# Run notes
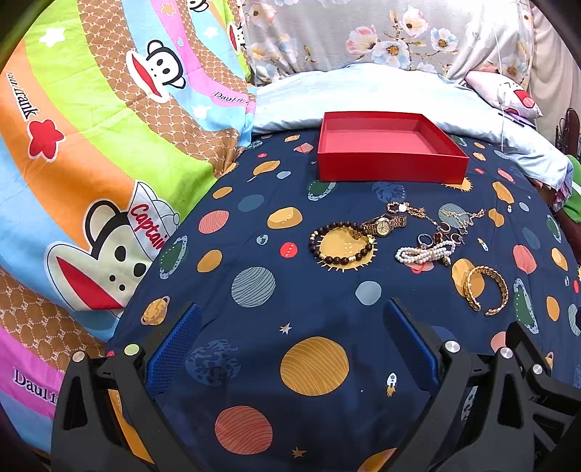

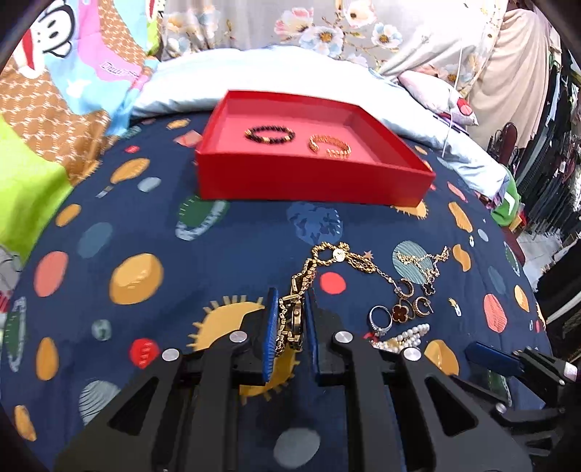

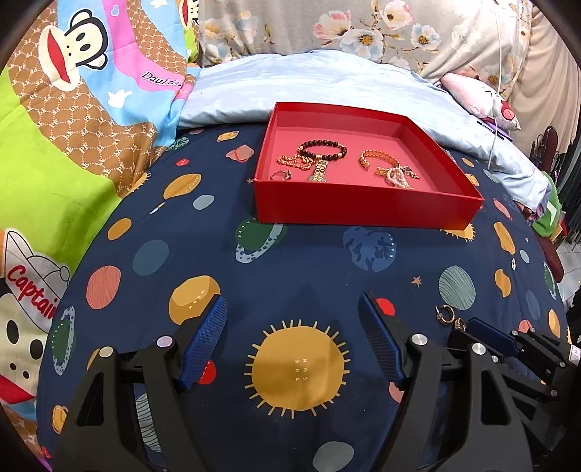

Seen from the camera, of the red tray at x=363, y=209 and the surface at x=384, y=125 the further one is the surface at x=384, y=125.
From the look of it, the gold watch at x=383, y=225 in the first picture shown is 24 centimeters from the camera.
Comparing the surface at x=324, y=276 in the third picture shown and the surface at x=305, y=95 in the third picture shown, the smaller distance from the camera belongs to the surface at x=324, y=276 in the third picture shown.
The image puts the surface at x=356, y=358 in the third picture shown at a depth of 13 centimeters.
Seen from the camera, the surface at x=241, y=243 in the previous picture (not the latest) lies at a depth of 17 centimeters.
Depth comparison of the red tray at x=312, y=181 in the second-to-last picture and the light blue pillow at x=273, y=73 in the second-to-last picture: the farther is the light blue pillow.
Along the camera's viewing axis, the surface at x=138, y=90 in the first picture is 32 centimeters out.
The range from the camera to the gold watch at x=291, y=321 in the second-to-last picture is 12 centimeters.
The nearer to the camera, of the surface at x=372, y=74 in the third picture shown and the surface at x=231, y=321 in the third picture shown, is the surface at x=231, y=321 in the third picture shown.
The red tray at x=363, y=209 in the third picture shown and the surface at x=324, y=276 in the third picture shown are 7 centimeters apart.
